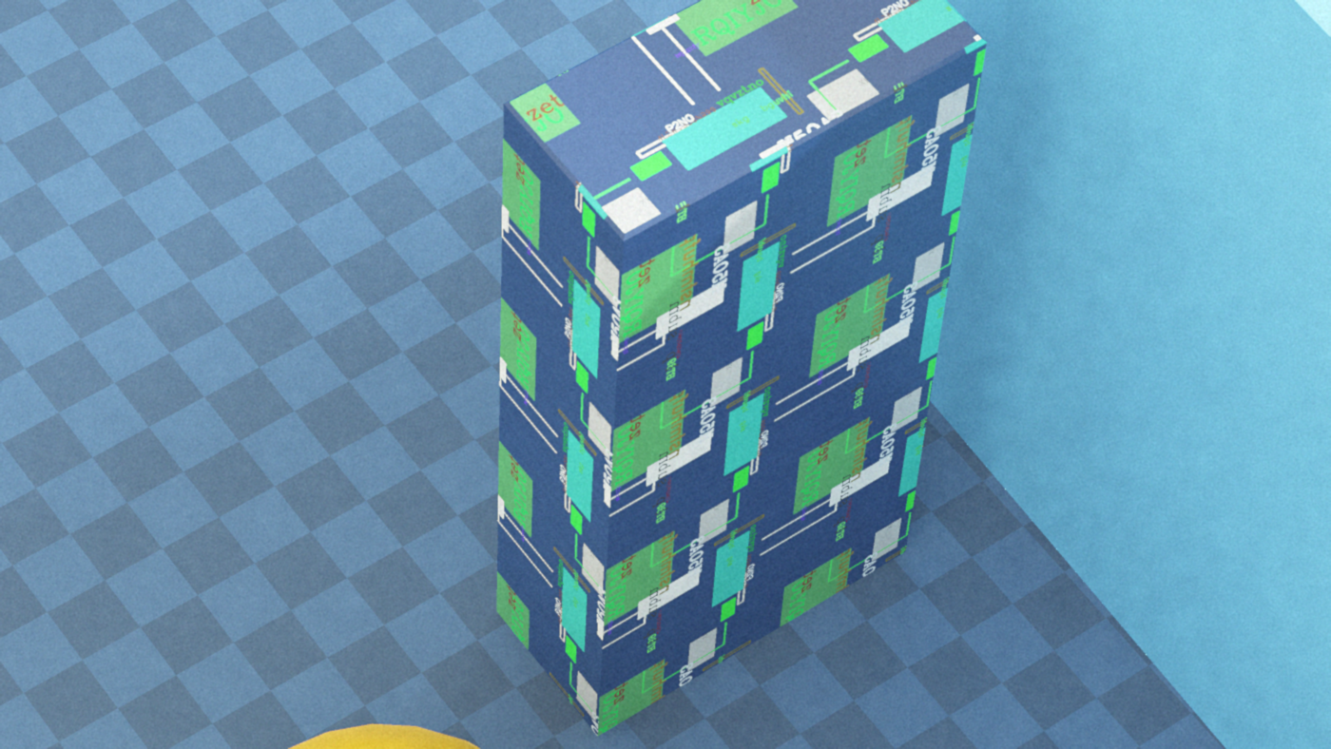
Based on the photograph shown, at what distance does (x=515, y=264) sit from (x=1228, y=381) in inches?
5.74

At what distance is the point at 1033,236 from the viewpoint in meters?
0.89

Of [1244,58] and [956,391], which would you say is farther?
[956,391]

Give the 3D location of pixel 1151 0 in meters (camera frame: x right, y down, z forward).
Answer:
(0.093, -0.071, 0.804)

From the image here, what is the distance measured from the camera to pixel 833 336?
0.85 metres

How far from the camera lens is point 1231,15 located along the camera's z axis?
781mm

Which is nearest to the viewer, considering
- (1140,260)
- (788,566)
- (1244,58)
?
(1244,58)

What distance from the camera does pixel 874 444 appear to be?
2.951 ft

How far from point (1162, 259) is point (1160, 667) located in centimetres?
12.4

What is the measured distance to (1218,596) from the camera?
89.4 centimetres

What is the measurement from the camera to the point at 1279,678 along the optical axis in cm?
88.7

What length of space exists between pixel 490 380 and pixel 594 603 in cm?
10.8

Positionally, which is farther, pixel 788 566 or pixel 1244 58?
pixel 788 566

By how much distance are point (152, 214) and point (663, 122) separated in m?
0.24

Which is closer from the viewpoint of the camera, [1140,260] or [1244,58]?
[1244,58]

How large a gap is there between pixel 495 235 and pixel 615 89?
0.684 feet

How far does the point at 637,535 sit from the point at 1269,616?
134 millimetres

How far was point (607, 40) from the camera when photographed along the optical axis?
103.3 cm

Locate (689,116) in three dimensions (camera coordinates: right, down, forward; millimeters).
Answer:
(5, -48, 789)

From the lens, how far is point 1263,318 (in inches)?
32.39

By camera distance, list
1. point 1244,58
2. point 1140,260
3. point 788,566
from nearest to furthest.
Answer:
point 1244,58
point 1140,260
point 788,566

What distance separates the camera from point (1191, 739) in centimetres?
92.5

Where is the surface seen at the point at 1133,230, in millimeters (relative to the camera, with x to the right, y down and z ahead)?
(94, -29, 852)
